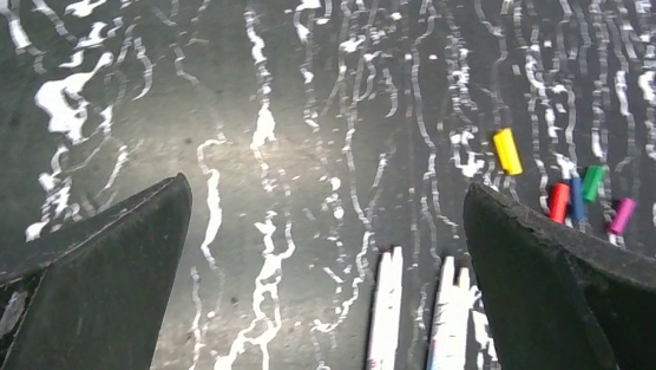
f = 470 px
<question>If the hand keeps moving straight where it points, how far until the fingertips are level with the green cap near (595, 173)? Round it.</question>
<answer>7 in</answer>
